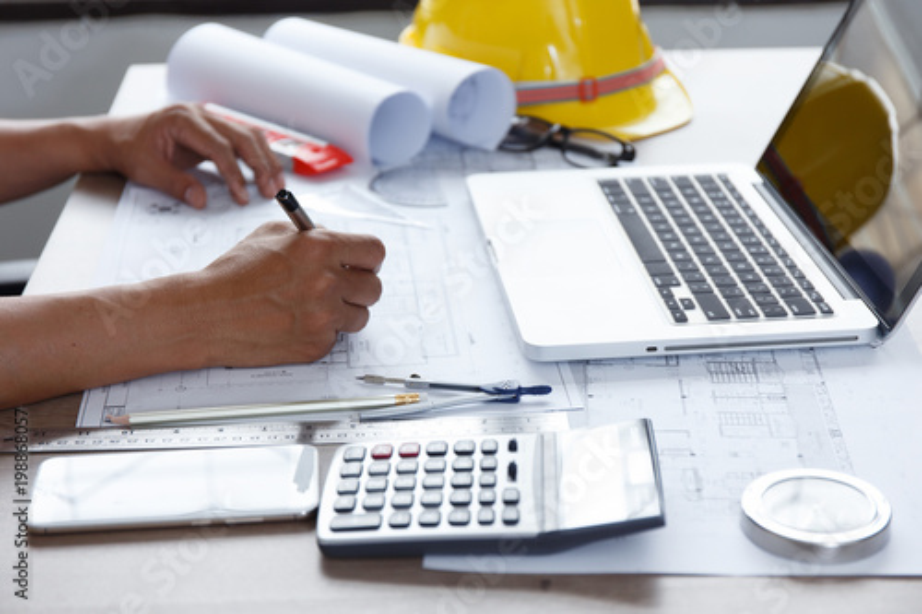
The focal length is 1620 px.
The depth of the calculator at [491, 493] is 0.85 meters.
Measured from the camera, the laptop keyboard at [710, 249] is 1.07 meters away.
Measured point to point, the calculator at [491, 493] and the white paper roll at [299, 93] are 0.55 meters apart.
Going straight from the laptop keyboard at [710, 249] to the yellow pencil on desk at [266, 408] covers 0.32 meters.
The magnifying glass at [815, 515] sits 0.85 meters from the camera.
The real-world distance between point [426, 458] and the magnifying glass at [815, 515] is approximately 0.21 meters.
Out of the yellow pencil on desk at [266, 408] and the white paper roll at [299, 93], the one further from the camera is the white paper roll.
